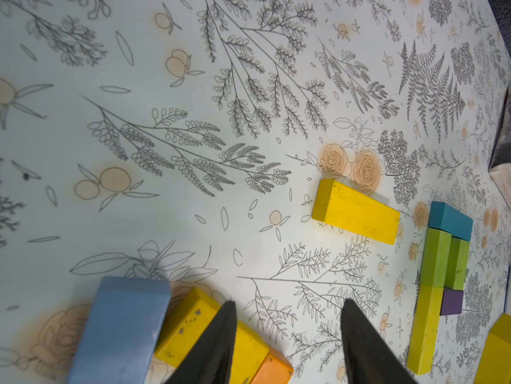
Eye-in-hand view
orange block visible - YES
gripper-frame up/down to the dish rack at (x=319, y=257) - No dish rack in this image
